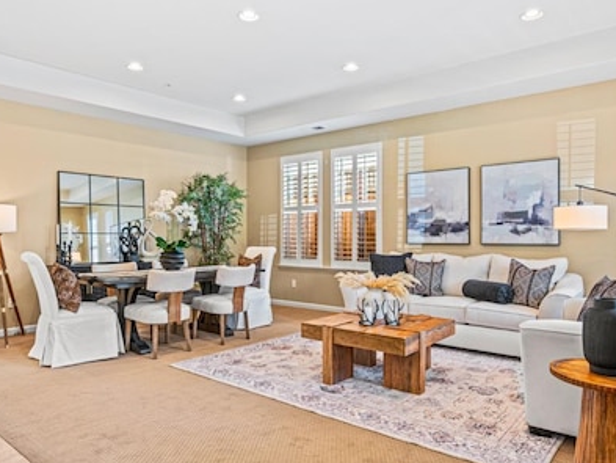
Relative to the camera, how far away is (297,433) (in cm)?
284

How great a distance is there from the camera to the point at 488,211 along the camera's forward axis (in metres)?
5.80

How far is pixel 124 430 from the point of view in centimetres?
288

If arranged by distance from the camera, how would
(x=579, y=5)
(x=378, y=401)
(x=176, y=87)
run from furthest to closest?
(x=176, y=87)
(x=579, y=5)
(x=378, y=401)

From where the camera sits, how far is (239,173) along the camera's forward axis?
8.43m

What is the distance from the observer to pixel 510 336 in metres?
4.44

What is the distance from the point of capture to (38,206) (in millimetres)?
5876

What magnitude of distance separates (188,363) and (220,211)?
11.0 feet

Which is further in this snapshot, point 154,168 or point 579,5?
point 154,168

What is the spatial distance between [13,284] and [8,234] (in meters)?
0.60

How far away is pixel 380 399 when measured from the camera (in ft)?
11.1

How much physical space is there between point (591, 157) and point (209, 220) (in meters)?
5.07

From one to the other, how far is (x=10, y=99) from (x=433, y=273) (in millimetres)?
5349

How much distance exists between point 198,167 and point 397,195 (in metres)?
3.24

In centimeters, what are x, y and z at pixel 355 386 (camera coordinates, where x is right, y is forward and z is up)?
(37, 365, -120)

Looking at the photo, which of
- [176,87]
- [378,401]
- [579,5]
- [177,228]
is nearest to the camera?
[378,401]

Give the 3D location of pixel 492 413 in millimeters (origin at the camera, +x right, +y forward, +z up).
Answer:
(1223, 3115, -1203)

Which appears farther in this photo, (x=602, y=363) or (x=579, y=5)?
(x=579, y=5)

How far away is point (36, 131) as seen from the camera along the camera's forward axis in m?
5.88

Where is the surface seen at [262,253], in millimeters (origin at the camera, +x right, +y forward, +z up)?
(-624, 6531, -306)

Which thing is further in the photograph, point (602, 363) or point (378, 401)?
point (378, 401)

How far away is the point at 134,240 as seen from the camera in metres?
6.54

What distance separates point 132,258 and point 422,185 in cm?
404
